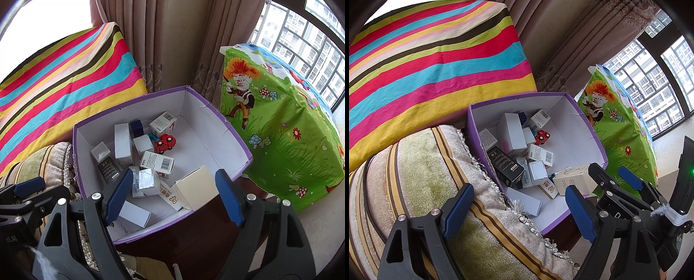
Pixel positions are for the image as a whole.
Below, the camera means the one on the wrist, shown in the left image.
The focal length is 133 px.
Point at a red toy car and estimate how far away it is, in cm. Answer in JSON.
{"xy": [164, 142], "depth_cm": 31.6}
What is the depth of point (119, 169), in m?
0.279
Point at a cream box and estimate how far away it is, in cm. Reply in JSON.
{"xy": [196, 187], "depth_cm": 17.2}
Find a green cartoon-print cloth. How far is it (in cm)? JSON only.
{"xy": [280, 120], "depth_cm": 31.7}
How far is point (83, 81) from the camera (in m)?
0.323
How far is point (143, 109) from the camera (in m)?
0.314
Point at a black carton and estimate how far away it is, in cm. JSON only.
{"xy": [108, 169], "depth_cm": 24.4}
